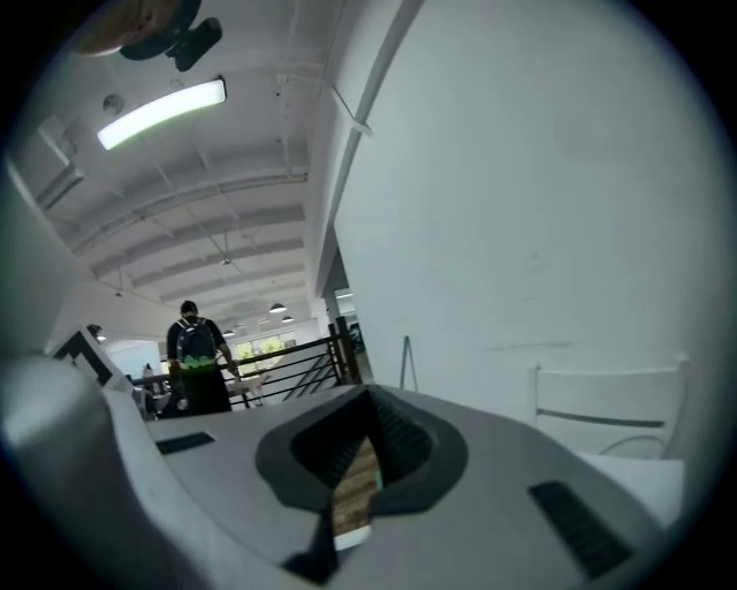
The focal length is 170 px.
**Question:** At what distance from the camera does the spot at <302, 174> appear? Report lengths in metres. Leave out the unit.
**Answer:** 2.211

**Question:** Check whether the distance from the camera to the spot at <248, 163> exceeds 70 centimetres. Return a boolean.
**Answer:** true

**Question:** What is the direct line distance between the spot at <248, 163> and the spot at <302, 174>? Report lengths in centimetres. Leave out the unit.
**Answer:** 79.2

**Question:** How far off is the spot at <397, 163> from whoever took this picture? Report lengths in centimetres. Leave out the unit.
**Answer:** 62.5

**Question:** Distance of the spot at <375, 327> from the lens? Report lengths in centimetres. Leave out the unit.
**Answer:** 116.9

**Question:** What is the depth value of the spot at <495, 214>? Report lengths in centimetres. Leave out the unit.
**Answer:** 34.7

